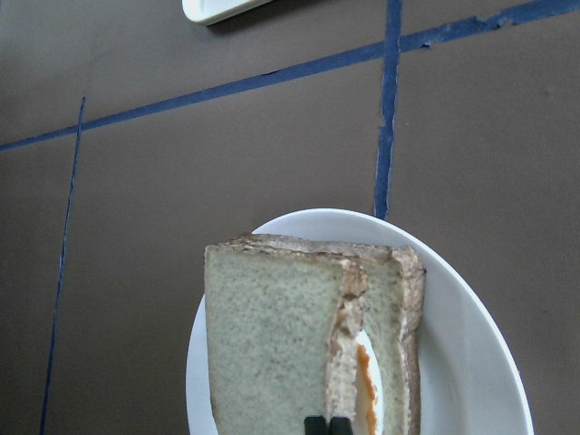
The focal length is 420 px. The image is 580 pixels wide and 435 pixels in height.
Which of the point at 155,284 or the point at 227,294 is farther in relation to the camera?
the point at 155,284

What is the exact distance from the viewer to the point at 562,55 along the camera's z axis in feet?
0.63

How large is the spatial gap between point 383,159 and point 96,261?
330 mm

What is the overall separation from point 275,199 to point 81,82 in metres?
0.37

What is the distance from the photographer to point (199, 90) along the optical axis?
14.19 inches

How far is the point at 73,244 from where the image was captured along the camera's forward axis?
47.2cm

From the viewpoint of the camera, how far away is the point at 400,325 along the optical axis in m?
0.18

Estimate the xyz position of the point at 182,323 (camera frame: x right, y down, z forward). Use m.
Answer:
(-0.087, 0.086, 0.335)

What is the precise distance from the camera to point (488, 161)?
0.675 ft

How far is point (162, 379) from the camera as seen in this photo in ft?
1.12

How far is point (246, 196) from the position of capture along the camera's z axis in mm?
308

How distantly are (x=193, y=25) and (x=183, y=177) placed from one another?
0.14 metres

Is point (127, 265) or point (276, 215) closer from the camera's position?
point (276, 215)

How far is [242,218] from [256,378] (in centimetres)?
15.4

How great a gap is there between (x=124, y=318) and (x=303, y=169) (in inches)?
9.16

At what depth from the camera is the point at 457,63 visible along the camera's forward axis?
8.73 inches

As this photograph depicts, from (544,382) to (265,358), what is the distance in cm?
12.1

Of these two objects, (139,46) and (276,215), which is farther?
(139,46)

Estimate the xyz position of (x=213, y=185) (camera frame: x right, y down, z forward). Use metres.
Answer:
(-0.062, -0.024, 0.333)

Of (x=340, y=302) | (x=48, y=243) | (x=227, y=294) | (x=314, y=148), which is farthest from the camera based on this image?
(x=48, y=243)

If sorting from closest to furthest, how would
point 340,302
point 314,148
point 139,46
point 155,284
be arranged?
point 340,302 → point 314,148 → point 155,284 → point 139,46

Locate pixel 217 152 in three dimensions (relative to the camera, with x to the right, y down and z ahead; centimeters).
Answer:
(-5.9, -5.1, 33.6)

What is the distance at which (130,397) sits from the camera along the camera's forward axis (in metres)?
0.37
